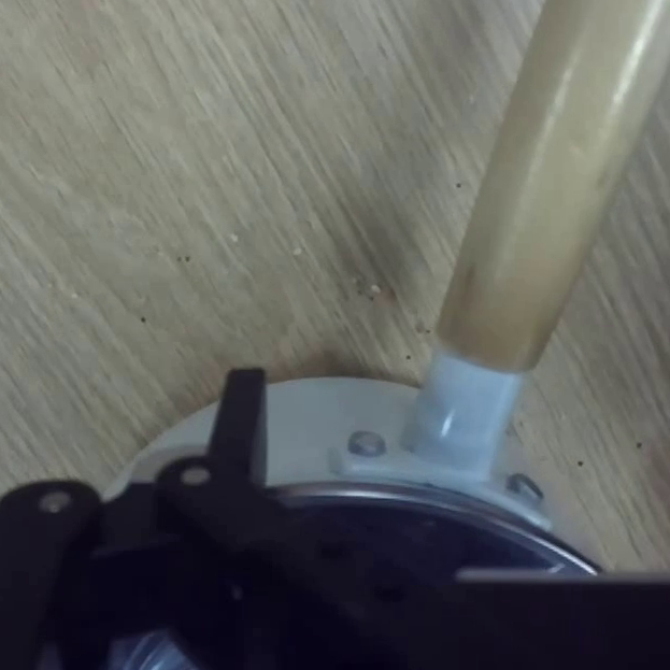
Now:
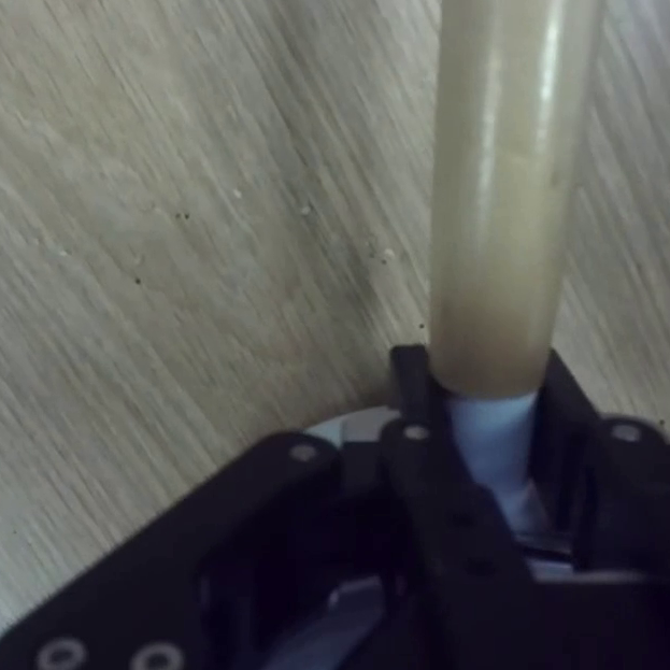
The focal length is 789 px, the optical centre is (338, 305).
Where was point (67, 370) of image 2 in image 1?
[78, 404]
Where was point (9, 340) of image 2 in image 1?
[24, 377]
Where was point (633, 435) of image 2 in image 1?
on the gripper
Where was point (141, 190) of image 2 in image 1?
[145, 236]
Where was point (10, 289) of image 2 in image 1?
[25, 330]
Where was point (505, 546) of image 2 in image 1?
on the gripper
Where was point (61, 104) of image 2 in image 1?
[72, 160]
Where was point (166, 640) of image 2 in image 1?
on the gripper
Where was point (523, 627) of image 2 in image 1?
on the gripper
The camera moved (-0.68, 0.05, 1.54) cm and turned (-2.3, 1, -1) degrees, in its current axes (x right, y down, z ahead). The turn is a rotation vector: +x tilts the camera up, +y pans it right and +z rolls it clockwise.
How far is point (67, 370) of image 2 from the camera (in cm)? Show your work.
In image 1: (78, 404)
Lens distortion: small
Corrected for the turn = (78, 404) rotated by (2.3, -1, 1) degrees = (62, 368)
Parallax in x = 62 − 67 = -5 px, too small to triangulate
Estimated depth ≈ 22.1 cm
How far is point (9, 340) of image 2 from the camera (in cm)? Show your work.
In image 1: (24, 377)
Lens distortion: small
Corrected for the turn = (24, 377) rotated by (2.3, -1, 1) degrees = (8, 340)
Parallax in x = 8 − 9 = -1 px, too small to triangulate
Estimated depth ≈ 21.8 cm
